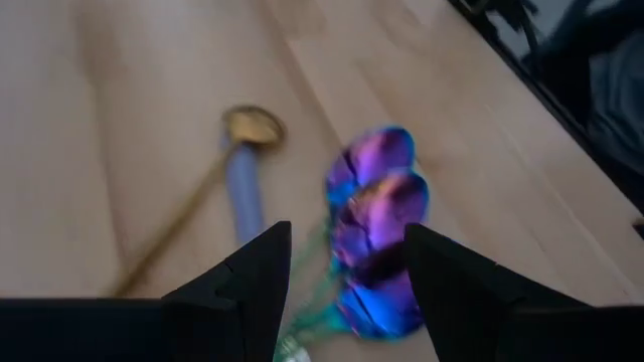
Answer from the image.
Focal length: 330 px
<question>What do the fingertips have to move, sideways, up/down and forward/back, to reach the gold spoon at (252, 125)? I need it in centimetres. Return JSON. Count left and up and forward as positive.</question>
<answer>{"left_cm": 5.6, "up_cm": 2.0, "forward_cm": 10.9}</answer>
